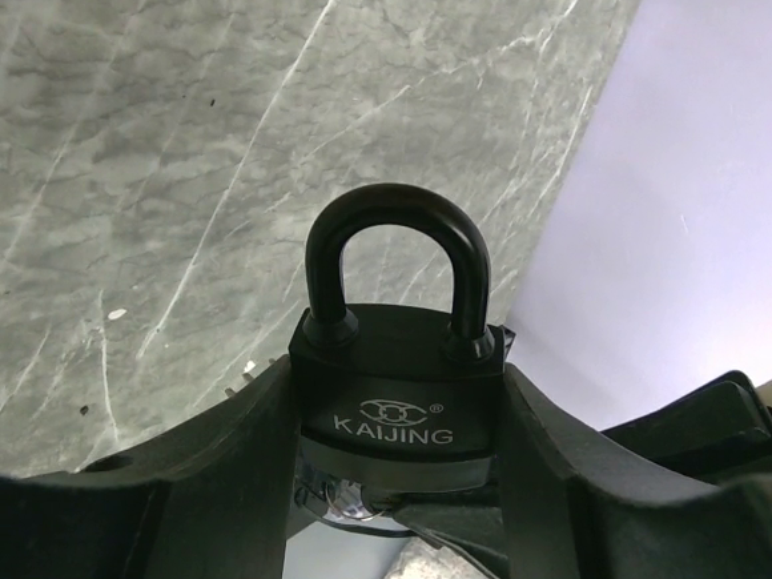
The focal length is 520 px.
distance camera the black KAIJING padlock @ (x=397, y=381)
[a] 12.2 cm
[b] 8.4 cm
a
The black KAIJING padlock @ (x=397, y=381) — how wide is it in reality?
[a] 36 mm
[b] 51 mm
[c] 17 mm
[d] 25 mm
b
